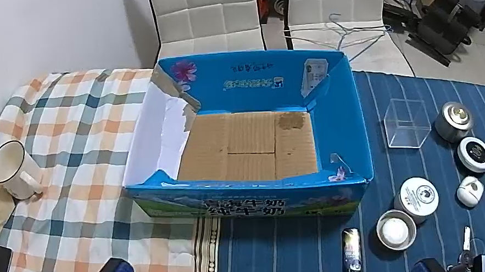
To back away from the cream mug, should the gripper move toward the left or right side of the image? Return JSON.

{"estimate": "right"}

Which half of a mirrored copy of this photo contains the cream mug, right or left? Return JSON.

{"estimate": "right"}

